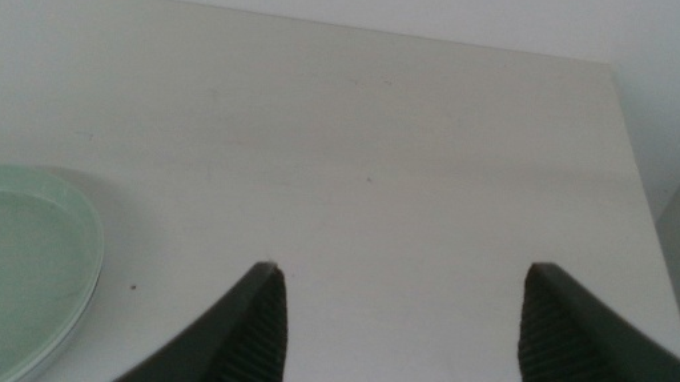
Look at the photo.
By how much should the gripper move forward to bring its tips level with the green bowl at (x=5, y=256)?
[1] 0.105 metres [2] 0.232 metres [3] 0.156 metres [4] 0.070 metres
2
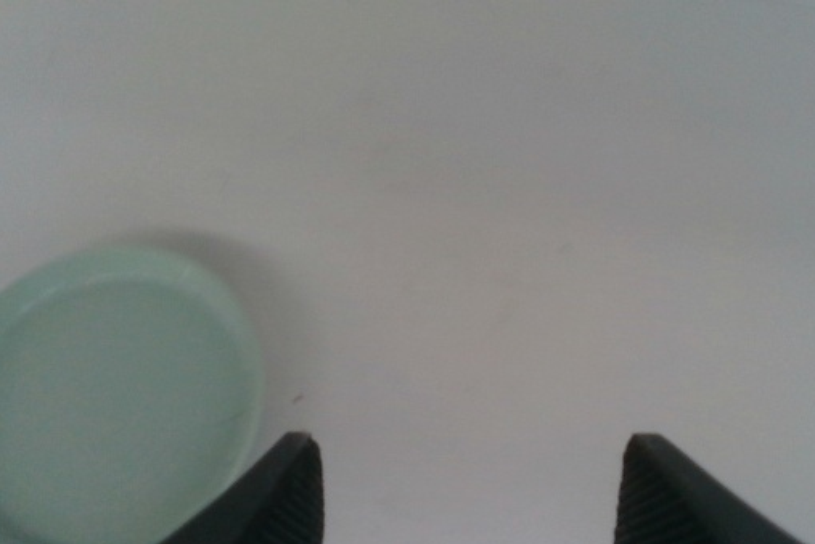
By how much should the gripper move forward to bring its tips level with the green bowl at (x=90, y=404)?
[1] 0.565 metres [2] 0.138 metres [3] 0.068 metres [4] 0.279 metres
4
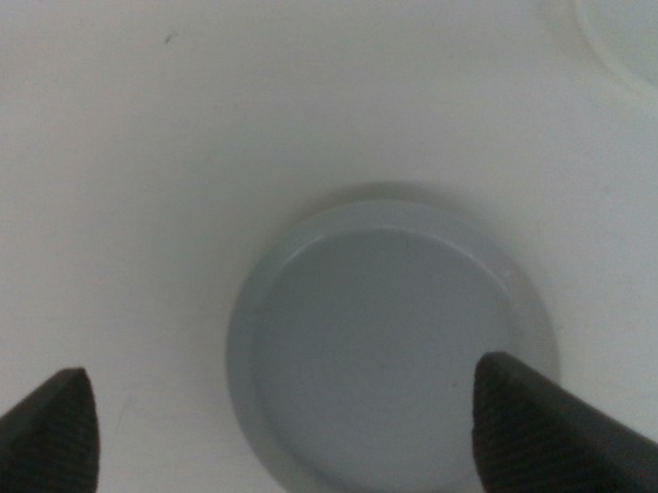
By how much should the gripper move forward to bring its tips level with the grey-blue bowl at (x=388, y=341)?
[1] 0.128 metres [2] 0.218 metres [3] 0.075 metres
2
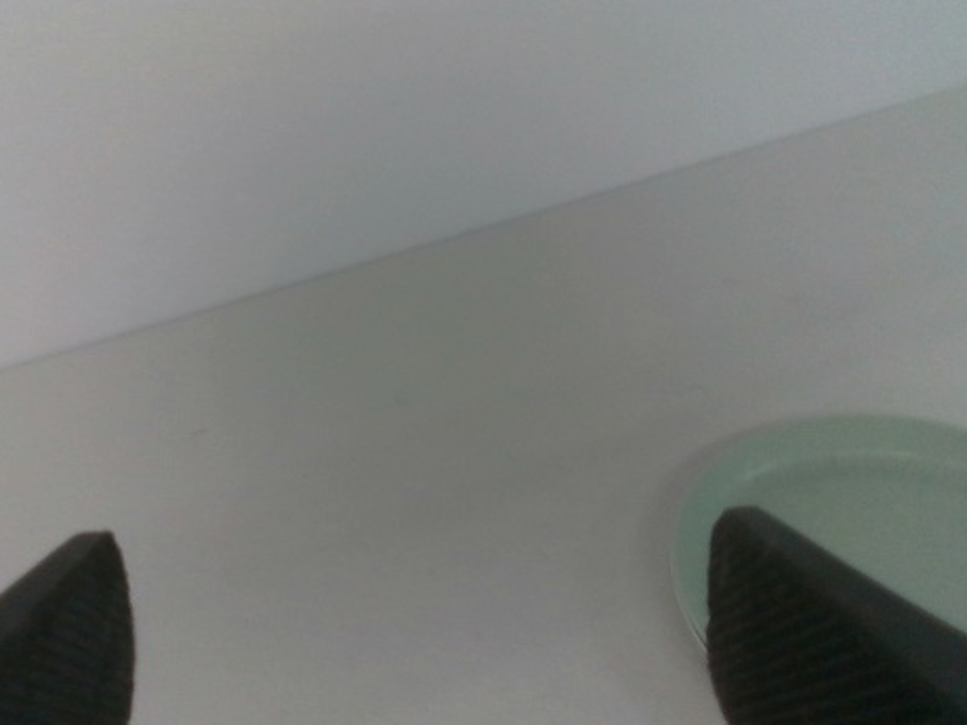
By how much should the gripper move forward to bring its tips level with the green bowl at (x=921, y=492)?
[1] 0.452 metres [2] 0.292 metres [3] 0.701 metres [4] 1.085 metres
2
